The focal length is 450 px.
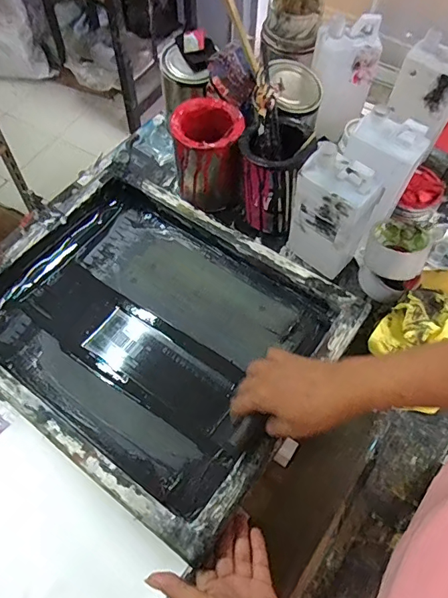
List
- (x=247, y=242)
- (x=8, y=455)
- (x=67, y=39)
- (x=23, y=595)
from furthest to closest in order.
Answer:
1. (x=67, y=39)
2. (x=247, y=242)
3. (x=8, y=455)
4. (x=23, y=595)

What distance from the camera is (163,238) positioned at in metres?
0.760

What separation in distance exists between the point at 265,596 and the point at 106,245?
1.793 feet

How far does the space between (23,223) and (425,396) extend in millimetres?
688

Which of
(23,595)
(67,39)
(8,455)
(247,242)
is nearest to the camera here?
(23,595)

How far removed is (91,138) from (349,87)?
171.2cm

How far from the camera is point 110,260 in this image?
739 millimetres

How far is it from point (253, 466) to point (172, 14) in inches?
95.15

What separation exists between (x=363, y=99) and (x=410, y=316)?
14.82 inches

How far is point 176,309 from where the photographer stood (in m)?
0.687

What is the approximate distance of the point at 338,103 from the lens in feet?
2.567

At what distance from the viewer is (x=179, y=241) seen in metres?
0.755

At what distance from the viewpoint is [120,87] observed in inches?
75.45

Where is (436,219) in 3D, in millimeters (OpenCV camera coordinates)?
(372, -139, 790)

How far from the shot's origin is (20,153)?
6.993 feet

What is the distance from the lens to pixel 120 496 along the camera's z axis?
521 mm

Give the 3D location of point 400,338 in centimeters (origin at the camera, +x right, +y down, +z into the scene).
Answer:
(25.5, 5.6, 65.1)

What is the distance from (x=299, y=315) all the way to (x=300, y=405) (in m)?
0.238

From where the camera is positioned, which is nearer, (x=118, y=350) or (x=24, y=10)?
(x=118, y=350)

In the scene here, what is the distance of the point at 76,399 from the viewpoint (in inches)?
24.38

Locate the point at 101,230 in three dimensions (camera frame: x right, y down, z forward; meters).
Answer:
(-0.212, -0.119, 0.780)

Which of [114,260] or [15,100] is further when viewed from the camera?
[15,100]

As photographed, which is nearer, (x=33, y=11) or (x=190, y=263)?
(x=190, y=263)
